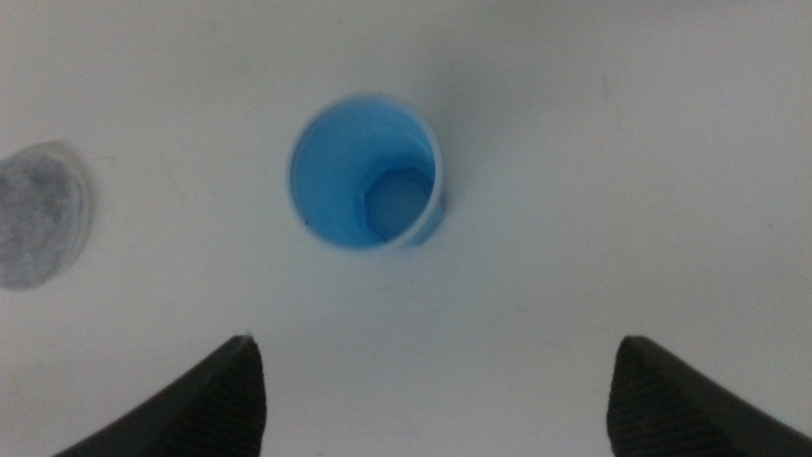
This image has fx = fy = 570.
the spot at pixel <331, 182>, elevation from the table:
5 cm
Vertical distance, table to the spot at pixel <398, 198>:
0 cm
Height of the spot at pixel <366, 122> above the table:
6 cm
